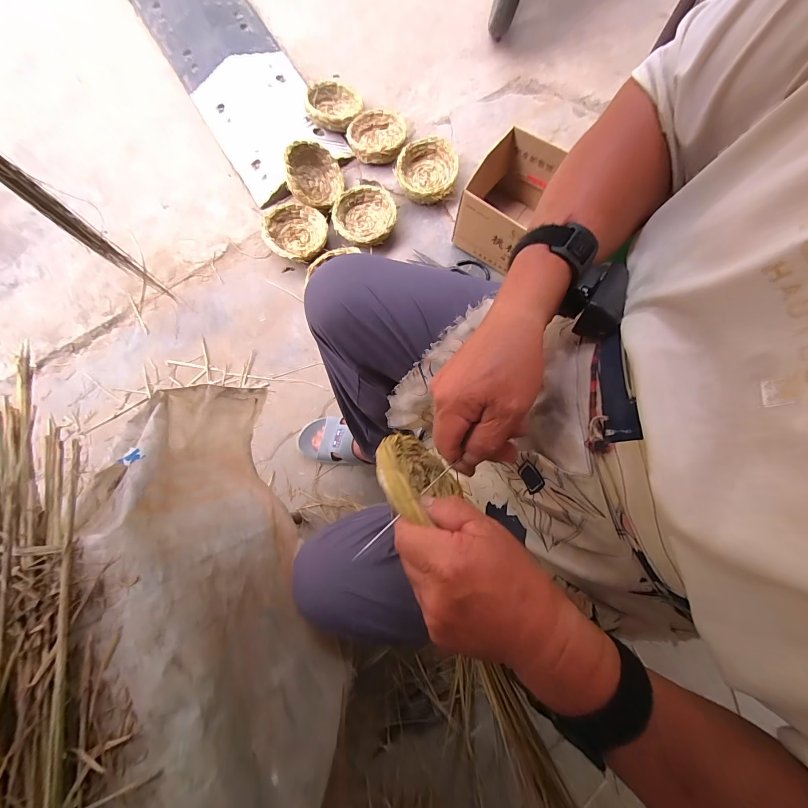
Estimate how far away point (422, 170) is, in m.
0.942
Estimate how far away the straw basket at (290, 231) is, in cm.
95.9
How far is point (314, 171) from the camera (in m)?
0.921
